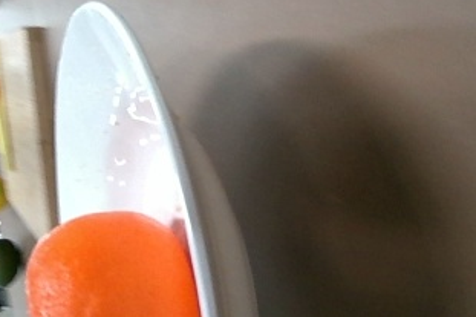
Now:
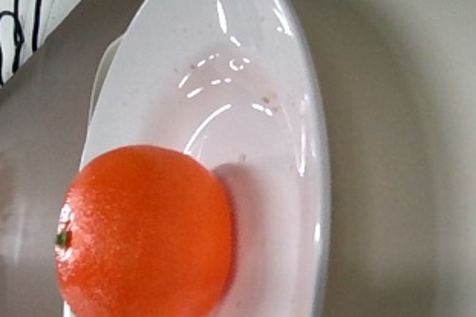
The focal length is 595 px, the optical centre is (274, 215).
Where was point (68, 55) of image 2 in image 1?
out of view
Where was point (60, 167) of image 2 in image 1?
out of view
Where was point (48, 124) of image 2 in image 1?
out of view
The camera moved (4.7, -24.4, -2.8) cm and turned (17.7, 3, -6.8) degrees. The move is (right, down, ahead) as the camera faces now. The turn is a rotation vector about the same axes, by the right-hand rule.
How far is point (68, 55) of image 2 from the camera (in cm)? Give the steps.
Same point in image 1: out of view, so can't triangulate
Depth by eye ≈ 51.8 cm
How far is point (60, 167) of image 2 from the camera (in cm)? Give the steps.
Same point in image 1: out of view, so can't triangulate
Depth by eye ≈ 49.1 cm
